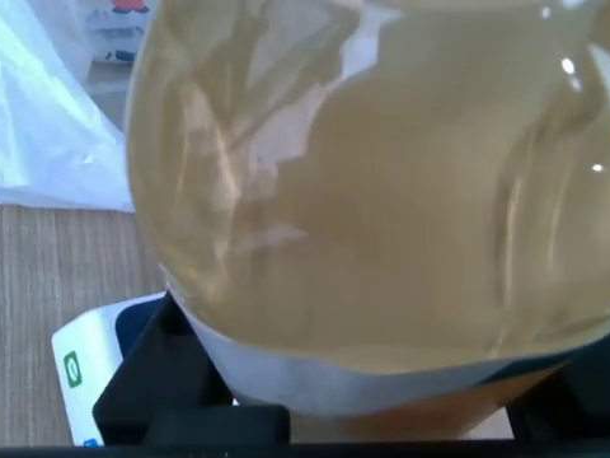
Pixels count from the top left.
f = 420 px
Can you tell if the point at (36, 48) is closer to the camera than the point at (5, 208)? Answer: Yes
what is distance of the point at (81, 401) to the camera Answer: 8.7 inches
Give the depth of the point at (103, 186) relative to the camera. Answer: 9.9 inches
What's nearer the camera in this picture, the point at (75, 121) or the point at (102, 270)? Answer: The point at (75, 121)
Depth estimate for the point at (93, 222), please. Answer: 11.7 inches
